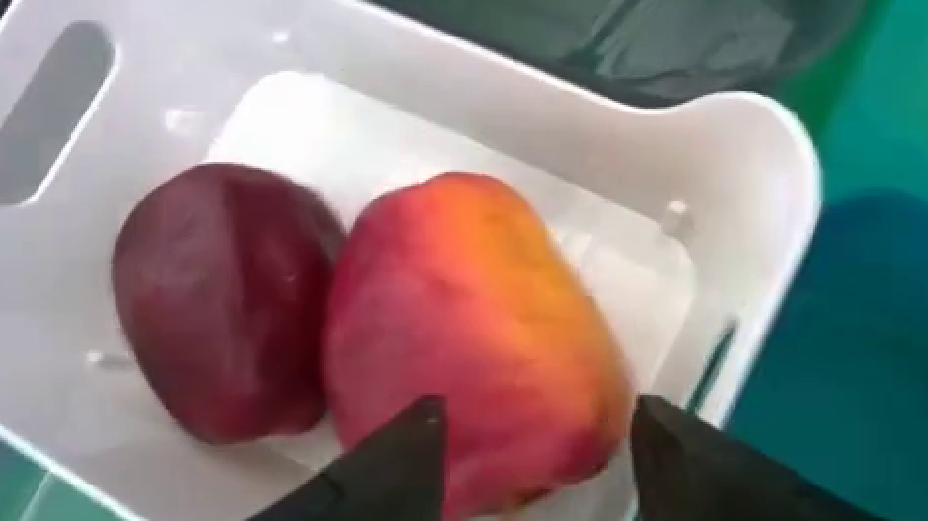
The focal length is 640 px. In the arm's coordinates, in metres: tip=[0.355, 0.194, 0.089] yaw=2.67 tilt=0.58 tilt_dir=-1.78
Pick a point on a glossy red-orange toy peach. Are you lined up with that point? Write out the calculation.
Glossy red-orange toy peach: pixel (472, 334)
Spot straight below the gripper: (556, 427)
Gap right in the picture ≈ -0.017 m
Gap up in the picture ≈ 0.020 m
Picture right, in the arm's axes = (cos(yaw), sin(yaw)) = (cos(2.67), sin(2.67)) = (-0.891, 0.454)
Picture up, in the arm's axes = (-sin(yaw), cos(yaw)) = (-0.454, -0.891)
Move = gap right · picture right + gap up · picture up = -0.017 · (-0.891, 0.454) + 0.020 · (-0.454, -0.891) = (0.006, -0.026) m
Goal = tip + move = (0.355, 0.194) + (0.006, -0.026) = (0.361, 0.168) m
Distance to move = √(0.006² + (-0.026)²) = 0.027 m
Lined up (within 0.02 m)? 0.027 ≥ 0.02, so no
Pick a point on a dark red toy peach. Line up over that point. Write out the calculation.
Dark red toy peach: pixel (226, 324)
Spot straight below the gripper: (556, 427)
Gap right in the picture ≈ -0.083 m
Gap up in the picture ≈ 0.026 m
Picture right, in the arm's axes = (cos(yaw), sin(yaw)) = (cos(2.67), sin(2.67)) = (-0.891, 0.454)
Picture up, in the arm's axes = (-sin(yaw), cos(yaw)) = (-0.454, -0.891)
Move = gap right · picture right + gap up · picture up = -0.083 · (-0.891, 0.454) + 0.026 · (-0.454, -0.891) = (0.062, -0.061) m
Goal = tip + move = (0.355, 0.194) + (0.062, -0.061) = (0.417, 0.133) m
Distance to move = √(0.062² + (-0.061)²) = 0.087 m
Lined up before moving (within 0.02 m)? 0.087 ≥ 0.02, so no
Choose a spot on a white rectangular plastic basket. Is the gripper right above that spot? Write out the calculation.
White rectangular plastic basket: pixel (749, 166)
Spot straight below the gripper: (556, 427)
Gap right in the picture ≈ 0.043 m
Gap up in the picture ≈ 0.056 m
Picture right, in the arm's axes = (cos(yaw), sin(yaw)) = (cos(2.67), sin(2.67)) = (-0.891, 0.454)
Picture up, in the arm's axes = (-sin(yaw), cos(yaw)) = (-0.454, -0.891)
Move = gap right · picture right + gap up · picture up = 0.043 · (-0.891, 0.454) + 0.056 · (-0.454, -0.891) = (-0.064, -0.030) m
Goal = tip + move = (0.355, 0.194) + (-0.064, -0.030) = (0.291, 0.164) m
Distance to move = √((-0.064)² + (-0.030)²) = 0.071 m
Lined up (within 0.02 m)? 0.071 ≥ 0.02, so no
